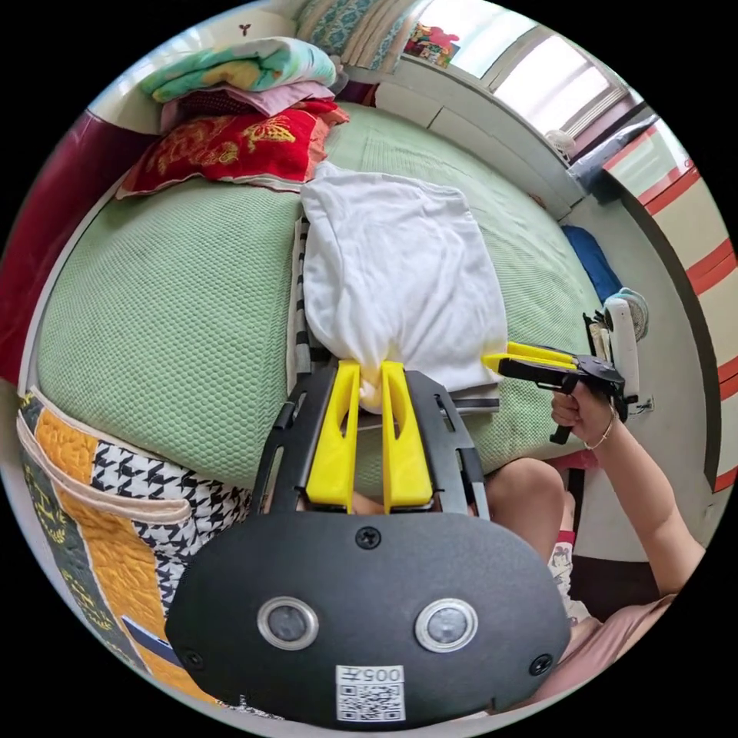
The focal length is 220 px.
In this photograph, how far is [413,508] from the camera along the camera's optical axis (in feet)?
0.203

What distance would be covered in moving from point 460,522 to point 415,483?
21mm

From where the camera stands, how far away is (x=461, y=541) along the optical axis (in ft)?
0.146

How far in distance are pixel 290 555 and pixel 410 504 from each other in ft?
0.130

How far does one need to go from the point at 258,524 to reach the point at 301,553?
0.015 meters

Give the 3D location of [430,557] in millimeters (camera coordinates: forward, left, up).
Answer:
(42, -15, -47)

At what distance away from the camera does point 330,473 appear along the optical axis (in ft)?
0.223

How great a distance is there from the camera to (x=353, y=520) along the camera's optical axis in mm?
50

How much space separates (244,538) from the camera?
4.2 centimetres

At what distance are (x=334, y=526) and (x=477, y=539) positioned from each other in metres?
0.040

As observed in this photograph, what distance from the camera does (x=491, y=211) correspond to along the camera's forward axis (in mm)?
445

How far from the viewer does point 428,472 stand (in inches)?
2.75

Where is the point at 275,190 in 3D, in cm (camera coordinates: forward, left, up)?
(24.4, 15.1, 28.7)

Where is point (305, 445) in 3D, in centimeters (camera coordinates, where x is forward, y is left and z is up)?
(7.5, 2.4, -2.7)

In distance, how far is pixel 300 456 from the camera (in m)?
0.071

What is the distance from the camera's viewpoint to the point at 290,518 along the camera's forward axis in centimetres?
4.9
